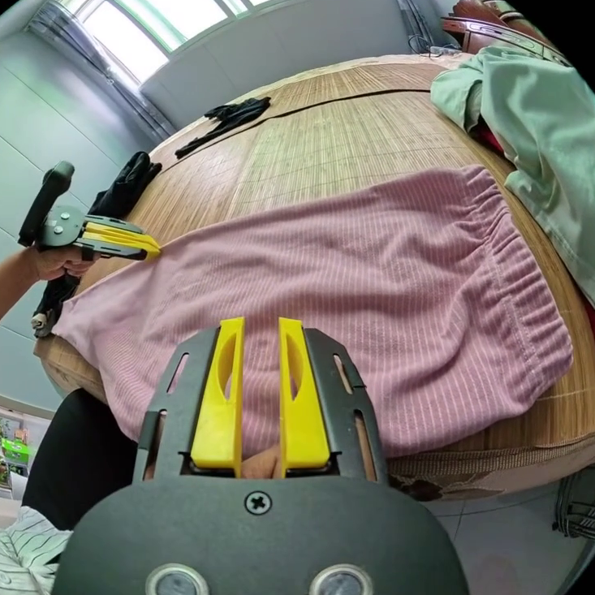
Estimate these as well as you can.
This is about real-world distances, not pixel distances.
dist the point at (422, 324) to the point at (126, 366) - 0.318m
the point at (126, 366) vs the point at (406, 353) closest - The point at (406, 353)
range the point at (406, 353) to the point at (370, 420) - 0.093m
